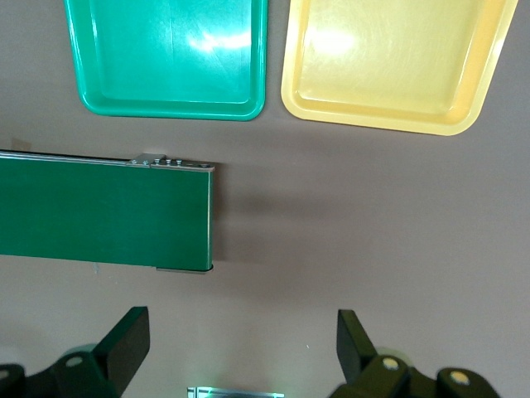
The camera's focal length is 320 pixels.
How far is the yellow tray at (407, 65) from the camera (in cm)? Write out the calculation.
True size ≈ 26.4 cm
Opposite edges: (284, 67), (494, 67)
Size in pixels = 494 - 284 = 210 px
Distance from the camera = focal length · true size / size in pixels = 320 · 26.4 / 210 = 40.2 cm
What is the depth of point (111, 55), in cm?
43.4
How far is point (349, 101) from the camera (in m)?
0.44
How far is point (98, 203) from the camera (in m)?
0.43
